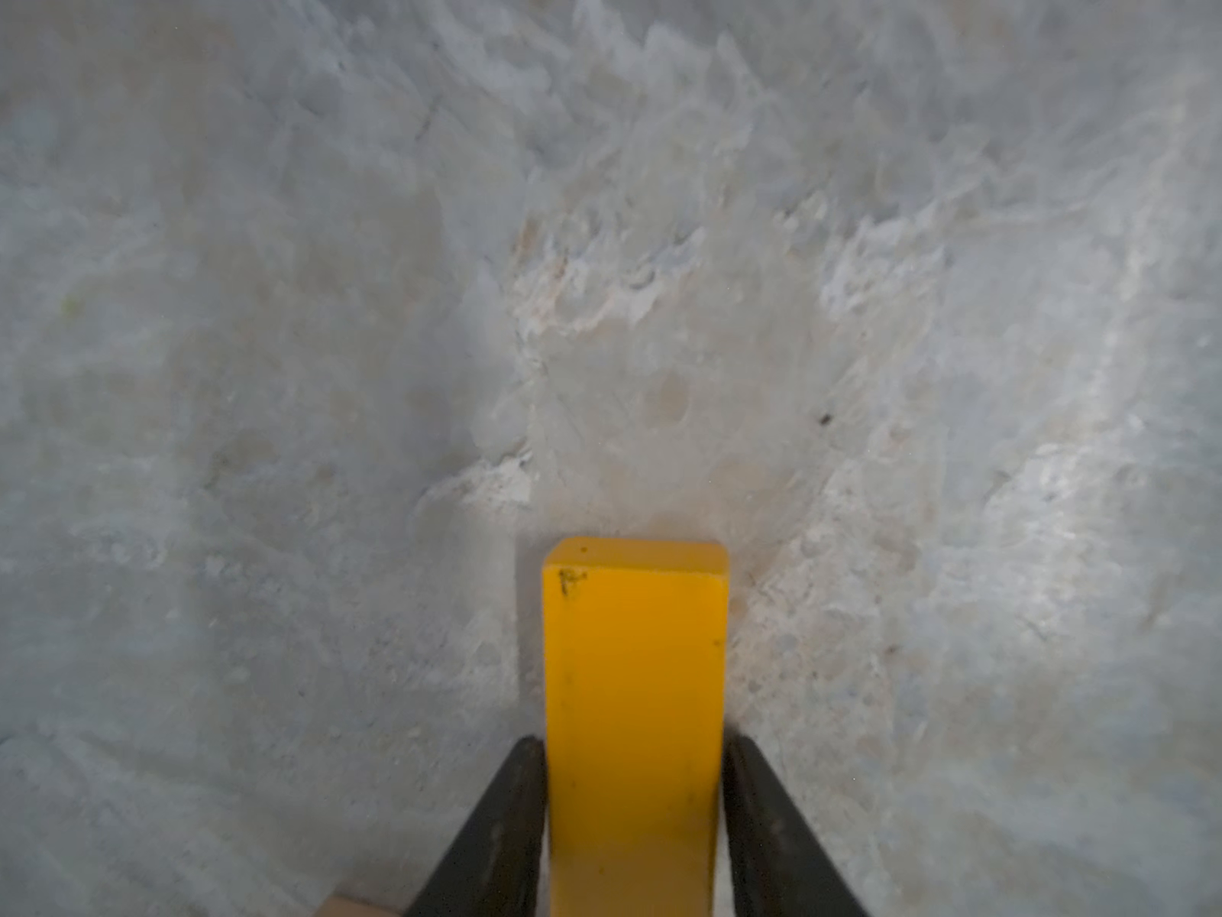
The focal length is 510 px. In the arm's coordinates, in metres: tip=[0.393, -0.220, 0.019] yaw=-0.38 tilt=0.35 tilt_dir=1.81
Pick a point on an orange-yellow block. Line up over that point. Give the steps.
Orange-yellow block: pixel (634, 674)
Going straight down, the gripper lands at: (638, 757)
Gap right in the picture: about 0.003 m
Gap up in the picture: about 0.023 m
Picture right, in the arm's axes = (cos(yaw), sin(yaw)) = (cos(-0.38), sin(-0.38)) = (0.929, -0.371)
Picture up, in the arm's axes = (-sin(yaw), cos(yaw)) = (0.371, 0.929)
Move = gap right * picture right + gap up * picture up = 0.003 * (0.929, -0.371) + 0.023 * (0.371, 0.929) = (0.011, 0.020) m
New position = tip + move = (0.393, -0.220) + (0.011, 0.020) = (0.404, -0.200) m
Length of the move = sqrt(0.011^2 + 0.020^2) = 0.023 m
Lined up already (within 0.02 m)? 0.023 >= 0.02, so no
